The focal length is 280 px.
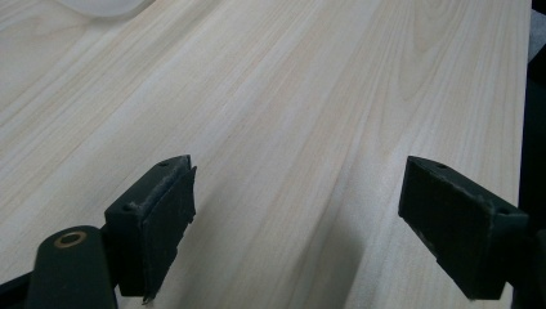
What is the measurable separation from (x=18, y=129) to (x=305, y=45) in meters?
0.145

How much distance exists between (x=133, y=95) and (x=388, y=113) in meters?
0.130

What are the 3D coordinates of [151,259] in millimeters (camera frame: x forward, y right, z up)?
(64, -28, -24)

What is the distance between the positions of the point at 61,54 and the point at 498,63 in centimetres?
25.7

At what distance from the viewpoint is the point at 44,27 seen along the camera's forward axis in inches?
5.57

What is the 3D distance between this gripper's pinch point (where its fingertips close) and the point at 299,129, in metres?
0.032

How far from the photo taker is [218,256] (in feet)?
0.355

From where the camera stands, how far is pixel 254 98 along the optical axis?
0.142m

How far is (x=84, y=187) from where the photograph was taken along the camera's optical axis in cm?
11.2

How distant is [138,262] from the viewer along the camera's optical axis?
62 mm

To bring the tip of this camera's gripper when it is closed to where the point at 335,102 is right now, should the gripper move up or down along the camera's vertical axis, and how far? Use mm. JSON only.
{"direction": "up", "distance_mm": 35}

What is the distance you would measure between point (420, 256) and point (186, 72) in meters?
0.140

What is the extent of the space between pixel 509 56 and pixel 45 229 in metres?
0.274

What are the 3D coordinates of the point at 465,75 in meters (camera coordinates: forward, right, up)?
(0.173, 0.120, 0.050)

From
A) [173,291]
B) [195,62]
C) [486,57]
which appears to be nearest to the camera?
[173,291]

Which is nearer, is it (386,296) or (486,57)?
(386,296)

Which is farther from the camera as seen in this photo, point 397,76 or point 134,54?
point 397,76

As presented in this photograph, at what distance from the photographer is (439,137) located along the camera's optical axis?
5.87 inches

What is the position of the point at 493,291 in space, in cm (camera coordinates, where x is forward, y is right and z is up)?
(6.3, 5.0, -3.1)

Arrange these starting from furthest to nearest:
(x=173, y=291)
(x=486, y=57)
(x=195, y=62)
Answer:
(x=486, y=57)
(x=195, y=62)
(x=173, y=291)

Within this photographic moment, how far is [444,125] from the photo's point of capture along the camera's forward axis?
0.153 metres

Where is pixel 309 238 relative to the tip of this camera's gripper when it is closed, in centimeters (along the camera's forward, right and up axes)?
(0.3, 0.6, -2.8)

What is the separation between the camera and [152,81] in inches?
5.41

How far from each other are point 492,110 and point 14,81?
0.250 metres

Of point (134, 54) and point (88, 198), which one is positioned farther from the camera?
point (134, 54)

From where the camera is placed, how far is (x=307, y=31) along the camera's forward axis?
0.553 ft

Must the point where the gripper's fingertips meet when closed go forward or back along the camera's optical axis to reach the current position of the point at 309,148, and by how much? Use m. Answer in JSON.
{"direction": "forward", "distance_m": 0.021}
